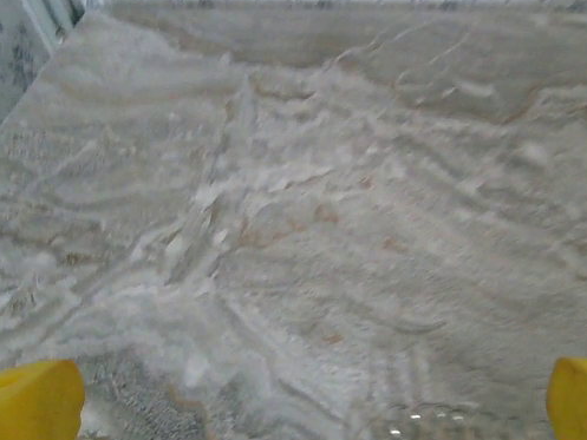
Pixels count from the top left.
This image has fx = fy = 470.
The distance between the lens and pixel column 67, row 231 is 27.2 centimeters.
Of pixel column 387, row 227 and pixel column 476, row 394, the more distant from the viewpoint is pixel column 387, row 227.
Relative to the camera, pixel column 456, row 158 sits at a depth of 28.7 centimeters.
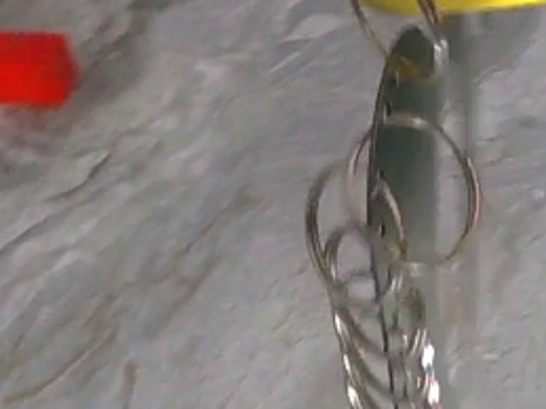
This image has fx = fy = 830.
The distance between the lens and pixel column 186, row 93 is 45.9 centimeters.
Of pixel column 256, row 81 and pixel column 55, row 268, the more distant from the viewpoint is pixel column 256, row 81.
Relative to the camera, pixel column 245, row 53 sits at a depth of 47.6 centimeters.
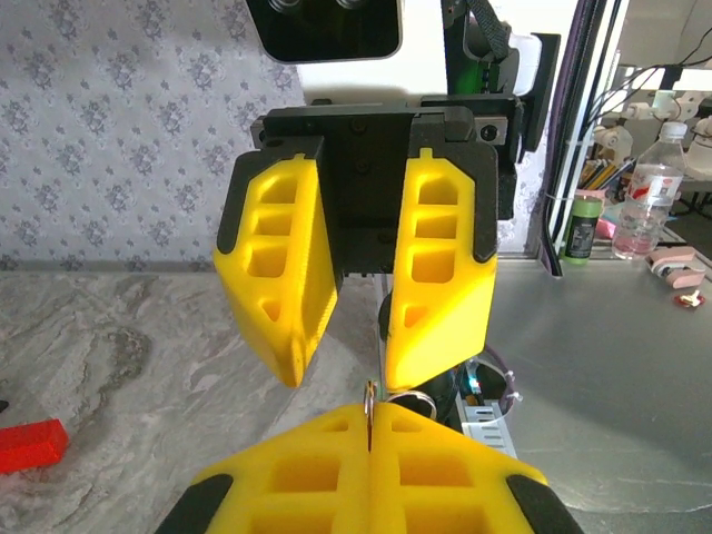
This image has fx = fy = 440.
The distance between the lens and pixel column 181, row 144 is 67.3 centimeters.
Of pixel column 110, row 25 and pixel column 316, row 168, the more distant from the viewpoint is pixel column 110, row 25.
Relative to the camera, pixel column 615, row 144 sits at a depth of 104.3 centimeters.
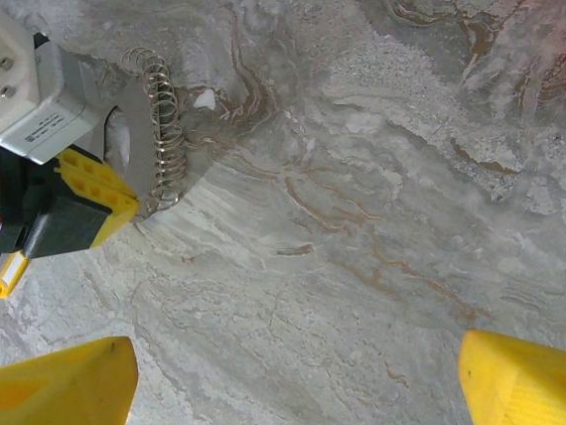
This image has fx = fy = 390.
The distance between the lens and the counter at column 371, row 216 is 22.7 centimeters.
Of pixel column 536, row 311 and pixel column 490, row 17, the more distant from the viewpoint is pixel column 490, row 17.
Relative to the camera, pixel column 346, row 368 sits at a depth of 21.0 centimeters.
